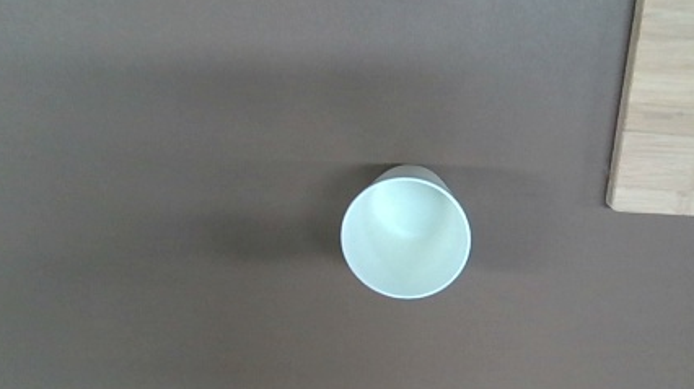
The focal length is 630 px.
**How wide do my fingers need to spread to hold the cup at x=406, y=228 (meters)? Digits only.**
0.081

